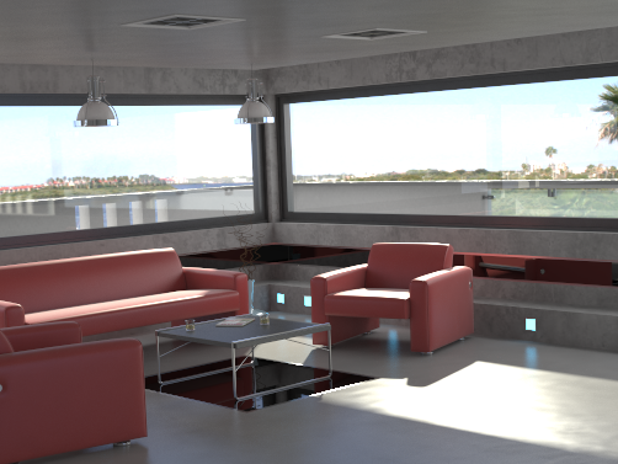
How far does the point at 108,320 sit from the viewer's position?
9220mm

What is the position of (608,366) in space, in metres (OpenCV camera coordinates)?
(2.38, 1.07, 8.72)

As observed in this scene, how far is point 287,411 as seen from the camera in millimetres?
7579

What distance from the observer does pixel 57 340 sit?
754 cm

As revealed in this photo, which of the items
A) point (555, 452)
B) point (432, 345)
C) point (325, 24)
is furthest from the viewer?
point (432, 345)

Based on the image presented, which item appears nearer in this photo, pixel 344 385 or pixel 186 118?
pixel 344 385

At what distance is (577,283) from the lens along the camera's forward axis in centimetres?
1000

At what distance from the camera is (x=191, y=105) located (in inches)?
475

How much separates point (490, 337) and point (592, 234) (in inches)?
52.1

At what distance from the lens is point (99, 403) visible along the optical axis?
665 centimetres

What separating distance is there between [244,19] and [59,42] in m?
1.64

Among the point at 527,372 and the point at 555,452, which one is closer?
the point at 555,452

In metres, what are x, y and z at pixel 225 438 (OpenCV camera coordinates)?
(-0.53, 1.32, 6.91)

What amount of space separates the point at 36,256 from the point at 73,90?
67.0 inches

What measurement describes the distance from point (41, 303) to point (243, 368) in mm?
1975

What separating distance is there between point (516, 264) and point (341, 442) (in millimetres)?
4237

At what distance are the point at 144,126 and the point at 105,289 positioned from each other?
2.28 meters

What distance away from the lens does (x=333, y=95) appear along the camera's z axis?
1217 centimetres

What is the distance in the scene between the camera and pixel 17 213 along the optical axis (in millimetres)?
10645

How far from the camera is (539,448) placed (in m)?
6.45

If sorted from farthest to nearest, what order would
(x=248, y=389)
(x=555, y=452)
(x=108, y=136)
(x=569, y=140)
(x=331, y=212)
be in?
(x=331, y=212) → (x=108, y=136) → (x=569, y=140) → (x=248, y=389) → (x=555, y=452)

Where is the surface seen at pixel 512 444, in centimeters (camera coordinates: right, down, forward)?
(122, 128, 655)

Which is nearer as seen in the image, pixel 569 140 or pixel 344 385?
pixel 344 385
